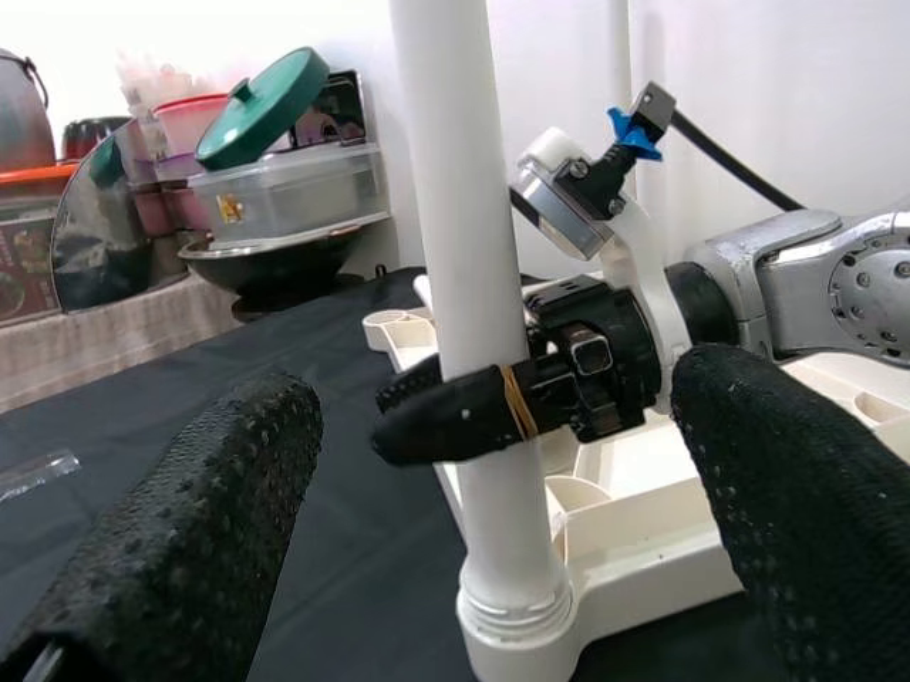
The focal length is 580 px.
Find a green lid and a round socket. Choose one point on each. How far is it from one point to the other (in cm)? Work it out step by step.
Green lid: at (265, 127), depth ≈ 91.7 cm
Round socket: at (519, 627), depth ≈ 24.2 cm
Gap across the image ≈ 57.1 cm
Depth gap = 91.7 − 24.2 = 67.5 cm
Straight-line distance = √(gap across the image² + depth gap²) = √(57.1² + 67.5²) = 88.4 cm
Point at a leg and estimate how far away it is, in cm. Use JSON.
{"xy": [468, 313], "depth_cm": 21.0}
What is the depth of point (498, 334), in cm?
21.2
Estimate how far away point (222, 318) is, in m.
1.21
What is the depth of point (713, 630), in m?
0.27
